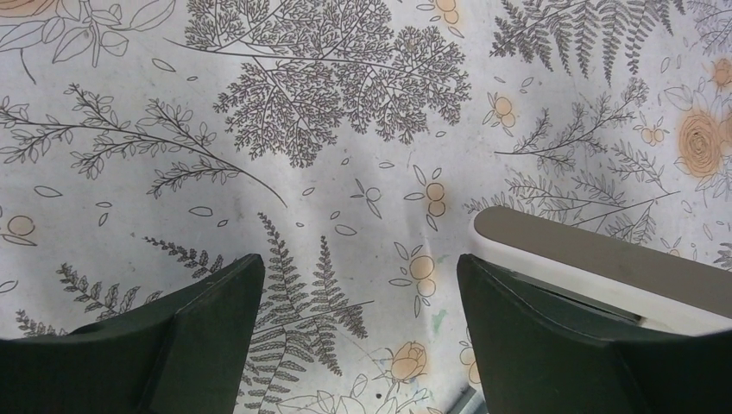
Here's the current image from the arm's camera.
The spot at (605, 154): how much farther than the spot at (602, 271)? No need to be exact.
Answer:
101 mm
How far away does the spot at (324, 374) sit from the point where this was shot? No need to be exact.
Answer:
160 mm
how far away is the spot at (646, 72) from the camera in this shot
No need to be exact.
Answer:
227 mm
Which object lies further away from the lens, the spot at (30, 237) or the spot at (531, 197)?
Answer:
the spot at (531, 197)
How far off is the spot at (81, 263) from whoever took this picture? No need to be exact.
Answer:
135 mm
